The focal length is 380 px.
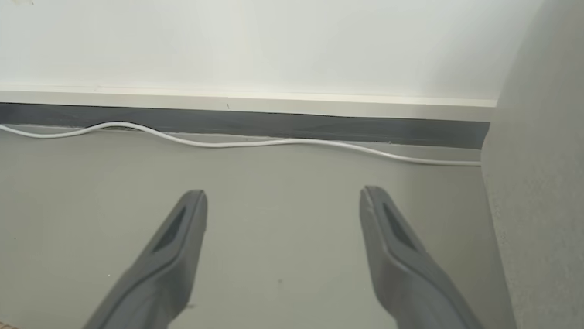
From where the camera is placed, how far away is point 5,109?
61.8 centimetres

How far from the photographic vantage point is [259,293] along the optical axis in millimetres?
389

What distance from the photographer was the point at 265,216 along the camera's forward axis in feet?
1.509

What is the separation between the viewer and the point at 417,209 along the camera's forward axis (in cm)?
45.6

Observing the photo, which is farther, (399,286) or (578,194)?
(578,194)

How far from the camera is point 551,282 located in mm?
207

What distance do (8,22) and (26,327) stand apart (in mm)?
406

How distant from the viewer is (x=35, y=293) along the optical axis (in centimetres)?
40.3

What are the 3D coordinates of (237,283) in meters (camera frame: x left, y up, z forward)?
(0.058, -0.125, 0.398)

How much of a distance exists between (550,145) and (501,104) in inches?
3.85

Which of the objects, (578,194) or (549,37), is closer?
(578,194)

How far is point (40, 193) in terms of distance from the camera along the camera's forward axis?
1.683 feet

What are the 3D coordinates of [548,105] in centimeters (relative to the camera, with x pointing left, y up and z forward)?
(-15.3, 3.5, 23.1)

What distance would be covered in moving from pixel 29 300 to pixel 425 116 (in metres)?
0.510

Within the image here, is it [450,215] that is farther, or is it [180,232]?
[450,215]

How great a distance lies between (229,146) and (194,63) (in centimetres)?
12.7

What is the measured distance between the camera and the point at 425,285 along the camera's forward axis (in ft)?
0.252

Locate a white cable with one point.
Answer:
[247,144]
